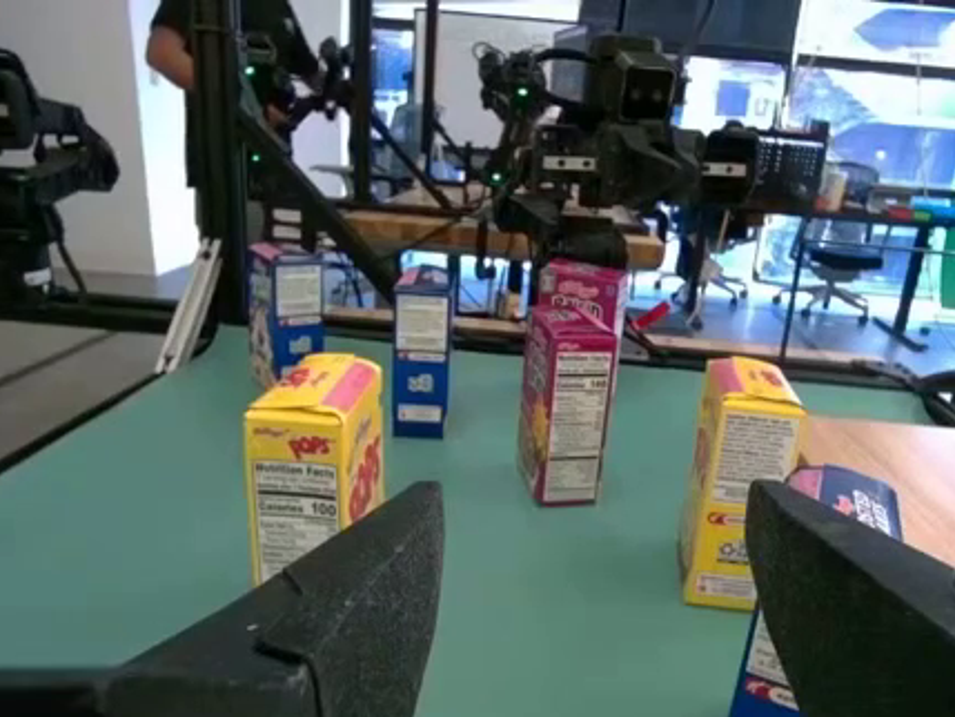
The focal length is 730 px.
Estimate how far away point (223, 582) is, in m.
0.379
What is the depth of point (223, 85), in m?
0.692
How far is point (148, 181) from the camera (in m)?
3.930
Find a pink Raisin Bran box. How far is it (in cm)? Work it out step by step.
Location: (573, 344)
Endpoints: (553, 503), (576, 308)
Size in the image = sqrt((576 - 553)^2 + (503 - 308)^2) = 196 px
Physical size: about 12.9 cm
Distance from the camera = focal length * physical size / size in the image = 730 * 12.9 / 196 = 48.0 cm
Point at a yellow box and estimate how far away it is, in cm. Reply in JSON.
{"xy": [751, 408], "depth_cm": 35.3}
